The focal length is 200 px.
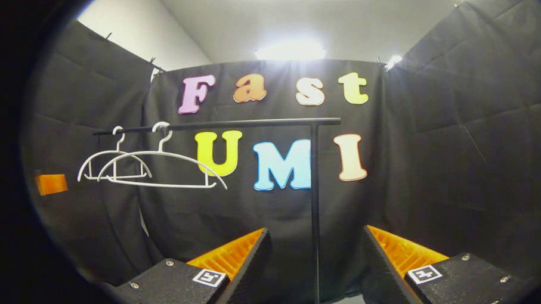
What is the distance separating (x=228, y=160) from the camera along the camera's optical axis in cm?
114.2

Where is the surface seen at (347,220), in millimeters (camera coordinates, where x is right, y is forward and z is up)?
(413, 958, -451)

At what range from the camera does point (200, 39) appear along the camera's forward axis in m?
2.495

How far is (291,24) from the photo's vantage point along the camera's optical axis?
2150 millimetres

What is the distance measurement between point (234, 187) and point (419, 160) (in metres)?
0.992

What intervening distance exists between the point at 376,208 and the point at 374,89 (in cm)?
85.2

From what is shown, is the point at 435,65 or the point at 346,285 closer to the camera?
the point at 435,65

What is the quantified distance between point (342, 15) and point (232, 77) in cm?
190.1

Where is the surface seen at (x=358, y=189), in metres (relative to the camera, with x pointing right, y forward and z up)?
(0.483, 0.971, -0.244)

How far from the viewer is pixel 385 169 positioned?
939 mm

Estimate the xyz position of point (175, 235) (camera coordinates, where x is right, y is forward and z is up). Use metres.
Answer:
(-0.606, 0.956, -0.561)

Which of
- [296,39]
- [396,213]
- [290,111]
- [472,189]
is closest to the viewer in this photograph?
[472,189]

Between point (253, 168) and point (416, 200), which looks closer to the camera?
point (416, 200)

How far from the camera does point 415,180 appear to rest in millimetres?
703

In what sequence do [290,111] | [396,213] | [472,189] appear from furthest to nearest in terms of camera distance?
[290,111] > [396,213] > [472,189]

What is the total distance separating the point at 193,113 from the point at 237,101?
0.330 metres

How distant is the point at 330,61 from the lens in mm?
1165

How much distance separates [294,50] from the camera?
2744 millimetres

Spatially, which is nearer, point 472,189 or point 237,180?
point 472,189

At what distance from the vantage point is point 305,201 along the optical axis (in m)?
1.007

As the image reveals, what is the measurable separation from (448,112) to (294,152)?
2.697ft

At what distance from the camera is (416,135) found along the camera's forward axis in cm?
71.5

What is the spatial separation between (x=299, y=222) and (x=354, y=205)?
32.8cm
